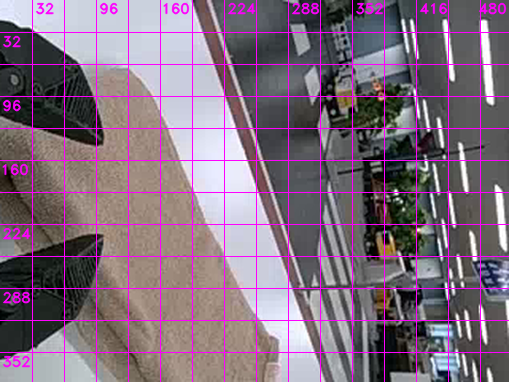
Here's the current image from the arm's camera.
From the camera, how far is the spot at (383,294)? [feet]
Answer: 28.7 feet
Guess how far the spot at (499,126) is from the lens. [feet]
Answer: 18.6 feet
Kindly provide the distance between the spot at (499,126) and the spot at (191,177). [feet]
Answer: 21.6 feet
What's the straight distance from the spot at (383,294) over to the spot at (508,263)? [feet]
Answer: 20.0 feet
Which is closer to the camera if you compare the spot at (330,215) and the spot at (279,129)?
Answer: The spot at (279,129)
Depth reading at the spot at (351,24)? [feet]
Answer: 45.4 feet
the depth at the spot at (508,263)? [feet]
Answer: 10.1 feet
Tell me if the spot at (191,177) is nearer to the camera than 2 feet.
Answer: Yes
